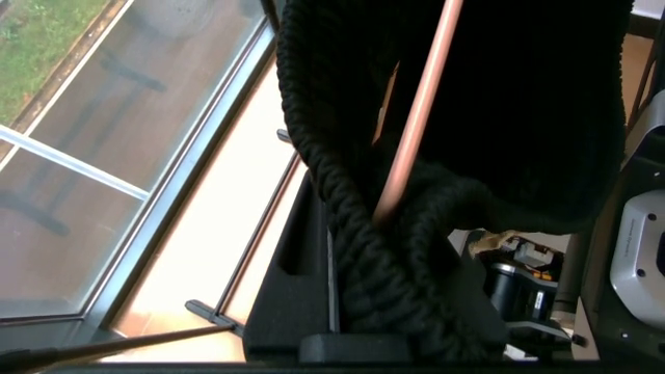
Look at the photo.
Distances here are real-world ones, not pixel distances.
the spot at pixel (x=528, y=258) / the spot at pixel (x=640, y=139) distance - 73.2 cm.
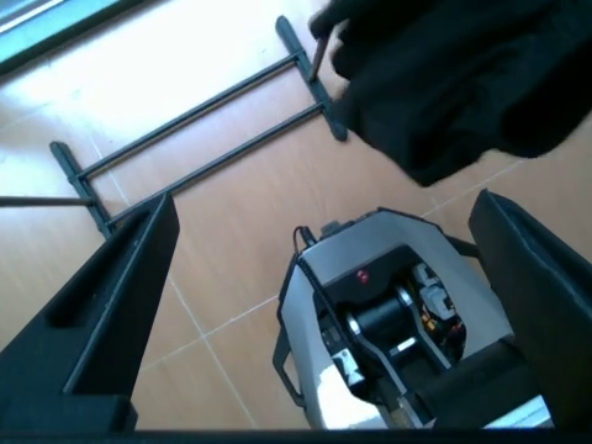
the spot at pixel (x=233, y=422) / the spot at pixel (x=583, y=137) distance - 142.7 cm.
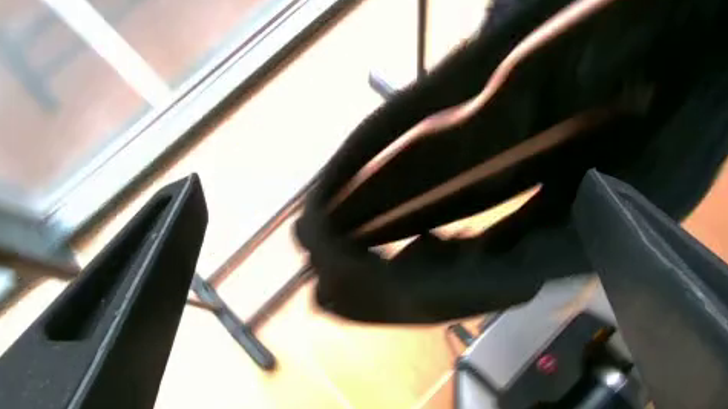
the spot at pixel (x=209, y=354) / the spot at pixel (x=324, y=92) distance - 77.6 cm.
